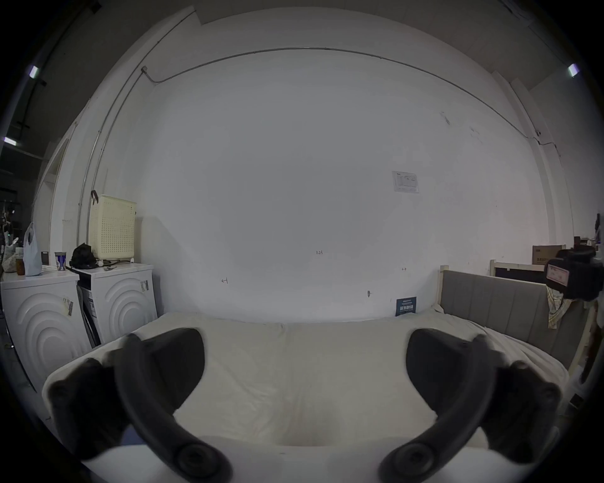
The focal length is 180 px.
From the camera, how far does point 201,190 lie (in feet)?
3.833

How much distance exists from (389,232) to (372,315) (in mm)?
593

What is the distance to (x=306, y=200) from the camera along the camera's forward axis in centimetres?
115.6

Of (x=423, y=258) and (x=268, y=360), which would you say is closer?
(x=268, y=360)

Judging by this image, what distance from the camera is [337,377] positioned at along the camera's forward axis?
1.740 feet

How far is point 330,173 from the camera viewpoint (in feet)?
3.804

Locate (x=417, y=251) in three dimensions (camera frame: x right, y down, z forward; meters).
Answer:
(0.843, 0.071, 1.139)

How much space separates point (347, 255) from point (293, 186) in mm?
576

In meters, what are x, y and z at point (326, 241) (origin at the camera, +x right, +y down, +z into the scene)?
(0.157, -0.001, 1.147)

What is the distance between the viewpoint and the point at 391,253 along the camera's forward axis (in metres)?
1.140

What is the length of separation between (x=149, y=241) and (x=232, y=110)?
131.5cm

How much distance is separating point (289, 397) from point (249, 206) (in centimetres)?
108.3

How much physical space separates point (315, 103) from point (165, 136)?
1.412 meters

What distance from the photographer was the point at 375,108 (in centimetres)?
116.8

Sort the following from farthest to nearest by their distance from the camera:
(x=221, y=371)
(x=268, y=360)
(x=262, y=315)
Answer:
(x=262, y=315) → (x=268, y=360) → (x=221, y=371)

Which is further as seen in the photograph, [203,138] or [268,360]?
[203,138]

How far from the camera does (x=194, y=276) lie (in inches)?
45.30

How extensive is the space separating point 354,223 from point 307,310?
0.655 meters

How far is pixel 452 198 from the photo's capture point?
1.149 m

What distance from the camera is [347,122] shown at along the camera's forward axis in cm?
116.6

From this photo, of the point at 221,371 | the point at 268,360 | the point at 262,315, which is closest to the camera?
the point at 221,371

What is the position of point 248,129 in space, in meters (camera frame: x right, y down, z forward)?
(-0.420, -0.873, 1.171)
